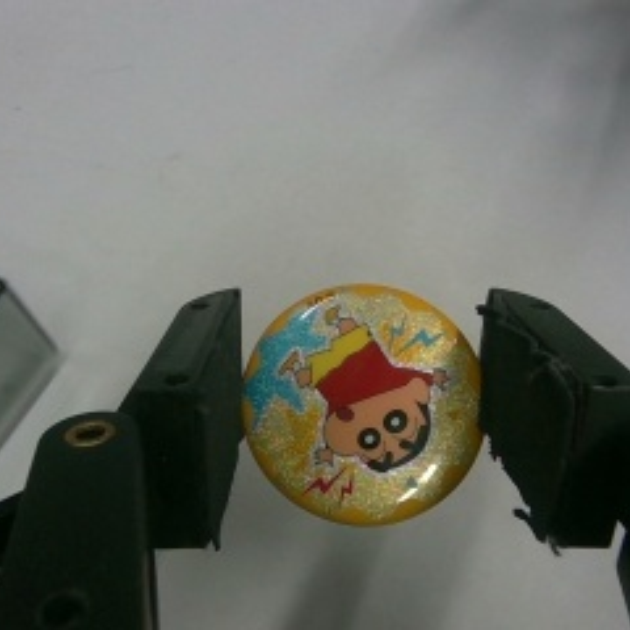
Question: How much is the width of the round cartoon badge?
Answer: Roughly 3.6cm

